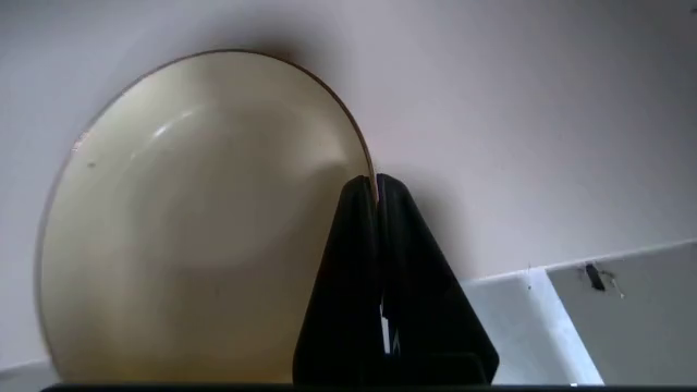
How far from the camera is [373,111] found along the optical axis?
0.167 metres

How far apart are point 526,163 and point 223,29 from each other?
16.6cm

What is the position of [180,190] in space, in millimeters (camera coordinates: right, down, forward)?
(-85, -3, 180)

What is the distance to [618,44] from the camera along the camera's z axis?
0.149 m

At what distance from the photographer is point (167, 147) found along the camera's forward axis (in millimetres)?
182

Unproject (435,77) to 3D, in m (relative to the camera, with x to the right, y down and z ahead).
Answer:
(0.040, -0.054, 0.163)

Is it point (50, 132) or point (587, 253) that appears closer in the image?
point (587, 253)

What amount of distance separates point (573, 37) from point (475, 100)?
1.92 inches

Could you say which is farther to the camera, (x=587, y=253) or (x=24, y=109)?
(x=24, y=109)

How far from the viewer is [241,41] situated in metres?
0.188

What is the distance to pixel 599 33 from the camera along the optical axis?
15.1cm

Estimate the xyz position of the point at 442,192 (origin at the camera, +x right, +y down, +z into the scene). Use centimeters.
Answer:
(4.1, -0.1, 15.3)

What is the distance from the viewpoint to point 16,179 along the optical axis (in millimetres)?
195

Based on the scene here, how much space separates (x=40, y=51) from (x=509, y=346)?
558mm

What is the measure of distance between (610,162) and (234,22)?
19.0 centimetres

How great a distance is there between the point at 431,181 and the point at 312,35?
0.096 meters

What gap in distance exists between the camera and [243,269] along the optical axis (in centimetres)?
17.0

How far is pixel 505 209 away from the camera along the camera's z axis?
0.481ft

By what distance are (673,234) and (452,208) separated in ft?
0.262

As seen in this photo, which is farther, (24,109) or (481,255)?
(24,109)

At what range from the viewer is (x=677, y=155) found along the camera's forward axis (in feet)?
0.448
